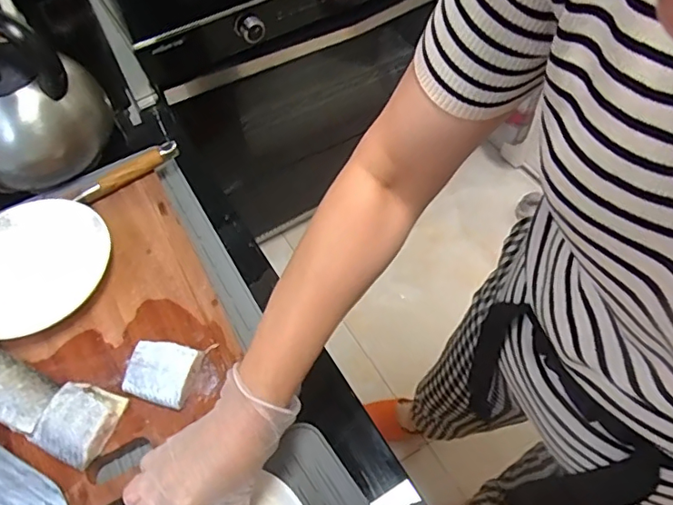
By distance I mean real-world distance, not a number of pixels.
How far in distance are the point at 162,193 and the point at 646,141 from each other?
579 mm

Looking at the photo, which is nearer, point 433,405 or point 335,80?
point 433,405

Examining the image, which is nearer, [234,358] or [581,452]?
[581,452]

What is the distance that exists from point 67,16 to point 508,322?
1.154m

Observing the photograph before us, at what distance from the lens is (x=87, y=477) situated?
48.8 cm

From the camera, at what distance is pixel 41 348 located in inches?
22.05

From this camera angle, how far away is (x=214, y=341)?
55.7cm

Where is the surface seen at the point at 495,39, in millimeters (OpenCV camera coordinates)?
(90, -121, 308)

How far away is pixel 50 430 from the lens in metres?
0.495

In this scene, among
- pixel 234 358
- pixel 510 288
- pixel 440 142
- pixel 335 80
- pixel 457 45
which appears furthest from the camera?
pixel 335 80

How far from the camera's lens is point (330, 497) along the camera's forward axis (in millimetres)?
503

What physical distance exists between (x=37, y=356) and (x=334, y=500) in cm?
34.7

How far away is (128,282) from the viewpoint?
0.607 m

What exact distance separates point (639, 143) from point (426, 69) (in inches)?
5.59

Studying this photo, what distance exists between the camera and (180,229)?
0.658 meters

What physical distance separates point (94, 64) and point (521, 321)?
123.0 cm

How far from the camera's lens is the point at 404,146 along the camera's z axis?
0.390 metres

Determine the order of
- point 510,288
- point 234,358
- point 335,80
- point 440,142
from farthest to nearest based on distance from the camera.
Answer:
point 335,80 → point 234,358 → point 510,288 → point 440,142

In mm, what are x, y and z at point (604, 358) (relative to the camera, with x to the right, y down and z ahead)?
(169, 67, 345)

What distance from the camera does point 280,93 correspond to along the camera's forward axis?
1224 millimetres

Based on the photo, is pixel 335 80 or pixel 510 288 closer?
pixel 510 288

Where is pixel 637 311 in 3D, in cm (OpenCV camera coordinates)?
(15.9, 3.2, 29.0)

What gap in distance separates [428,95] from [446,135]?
3.2 cm
